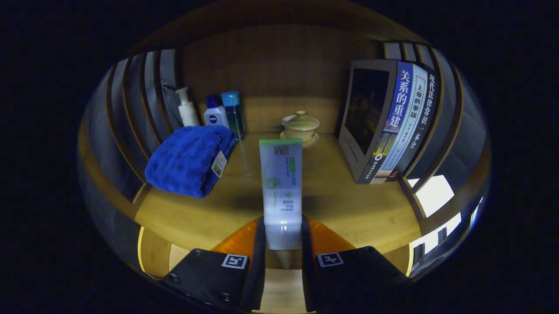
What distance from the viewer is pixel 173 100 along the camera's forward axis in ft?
0.855

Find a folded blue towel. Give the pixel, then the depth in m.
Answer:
(188, 158), 0.213 m

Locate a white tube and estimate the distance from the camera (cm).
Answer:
(280, 187), 11.8 cm

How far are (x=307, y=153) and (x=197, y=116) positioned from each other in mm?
355

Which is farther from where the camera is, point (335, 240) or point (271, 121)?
point (271, 121)

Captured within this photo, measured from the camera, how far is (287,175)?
117mm

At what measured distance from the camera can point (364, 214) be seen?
18.2 centimetres

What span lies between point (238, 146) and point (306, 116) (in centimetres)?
18.2

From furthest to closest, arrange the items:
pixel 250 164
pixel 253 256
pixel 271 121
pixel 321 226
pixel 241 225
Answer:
pixel 271 121
pixel 250 164
pixel 241 225
pixel 321 226
pixel 253 256

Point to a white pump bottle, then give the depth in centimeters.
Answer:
[187, 108], 29.5 centimeters

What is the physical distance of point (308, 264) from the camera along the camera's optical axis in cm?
6.0

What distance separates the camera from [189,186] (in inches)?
7.34

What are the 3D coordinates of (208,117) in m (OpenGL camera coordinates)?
(-0.189, 0.133, -0.313)

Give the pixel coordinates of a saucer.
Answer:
(312, 142)

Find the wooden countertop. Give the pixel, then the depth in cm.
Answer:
[349, 205], 20.0 cm

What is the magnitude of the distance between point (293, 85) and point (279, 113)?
0.095m

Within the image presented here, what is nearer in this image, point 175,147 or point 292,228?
point 292,228

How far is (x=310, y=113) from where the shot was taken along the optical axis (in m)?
0.354

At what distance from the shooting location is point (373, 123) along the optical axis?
17.5cm

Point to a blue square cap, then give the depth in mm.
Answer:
[231,98], 275 mm

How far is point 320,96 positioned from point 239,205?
330 millimetres

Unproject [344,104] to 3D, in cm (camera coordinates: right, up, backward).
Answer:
(16.3, 17.7, -32.3)

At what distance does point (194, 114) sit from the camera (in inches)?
12.88
